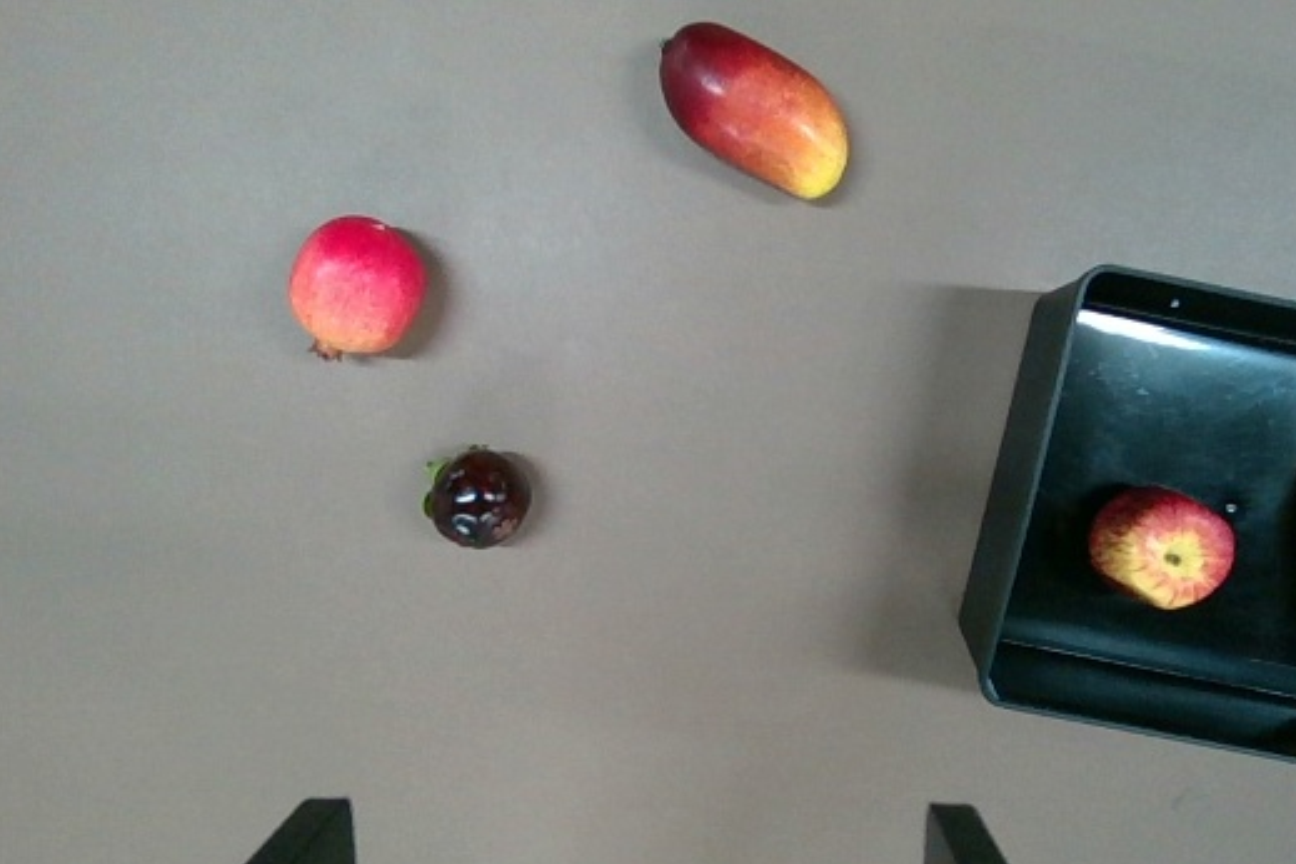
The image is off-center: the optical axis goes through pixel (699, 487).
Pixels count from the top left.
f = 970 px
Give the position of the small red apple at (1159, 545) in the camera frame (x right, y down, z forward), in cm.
26.2, 3.3, 54.8

